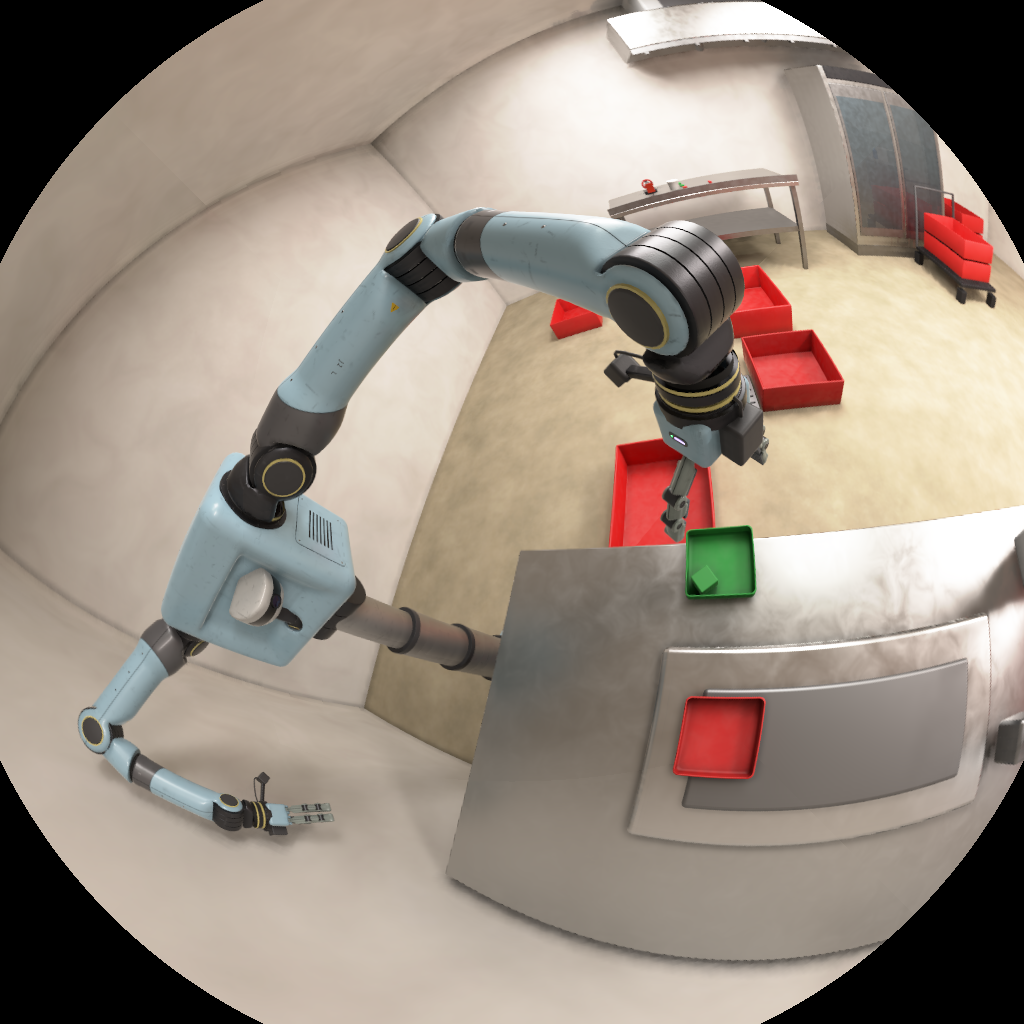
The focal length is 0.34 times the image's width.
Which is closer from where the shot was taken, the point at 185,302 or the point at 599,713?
the point at 599,713

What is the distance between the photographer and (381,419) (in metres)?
2.424

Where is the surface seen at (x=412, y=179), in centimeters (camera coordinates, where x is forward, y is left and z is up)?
(251.4, 115.1, 384.7)

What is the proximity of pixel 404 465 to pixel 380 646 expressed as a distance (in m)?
1.392

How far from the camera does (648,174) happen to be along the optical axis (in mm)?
2087

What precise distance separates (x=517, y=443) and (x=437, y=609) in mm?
1294

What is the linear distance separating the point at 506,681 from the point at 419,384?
2.685 meters

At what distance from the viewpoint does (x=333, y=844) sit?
0.449m

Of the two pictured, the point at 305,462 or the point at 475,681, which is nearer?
the point at 305,462

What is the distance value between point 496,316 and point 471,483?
2631 millimetres

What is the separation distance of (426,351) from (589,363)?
1.471m

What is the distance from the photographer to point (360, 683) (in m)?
2.042

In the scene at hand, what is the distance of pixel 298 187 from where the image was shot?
153.3 cm

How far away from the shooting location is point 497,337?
3.663m

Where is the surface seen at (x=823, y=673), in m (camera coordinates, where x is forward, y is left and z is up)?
(0.332, -0.483, -0.250)

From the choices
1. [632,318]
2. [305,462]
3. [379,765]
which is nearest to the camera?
[632,318]

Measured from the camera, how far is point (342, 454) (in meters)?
2.133

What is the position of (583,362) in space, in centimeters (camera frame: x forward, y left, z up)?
(255.0, -57.7, 120.6)

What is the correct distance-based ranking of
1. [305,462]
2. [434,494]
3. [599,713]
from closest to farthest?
1. [305,462]
2. [599,713]
3. [434,494]

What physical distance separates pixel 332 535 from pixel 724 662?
70.7 cm

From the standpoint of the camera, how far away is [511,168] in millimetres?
2345

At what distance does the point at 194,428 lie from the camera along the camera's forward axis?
1.273 metres

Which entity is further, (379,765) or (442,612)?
(442,612)
